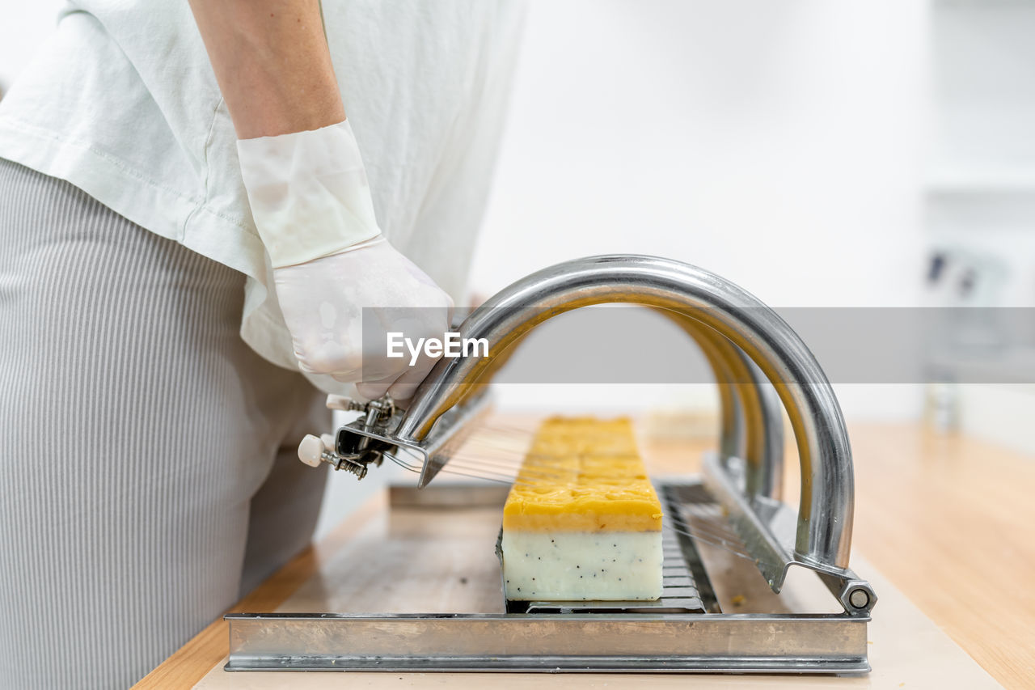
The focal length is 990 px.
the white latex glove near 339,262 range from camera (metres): 0.593
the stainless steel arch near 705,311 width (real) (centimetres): 21.9
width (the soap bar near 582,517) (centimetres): 9.1
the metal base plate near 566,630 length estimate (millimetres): 357
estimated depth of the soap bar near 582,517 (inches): 22.3
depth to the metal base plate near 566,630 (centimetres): 55.4
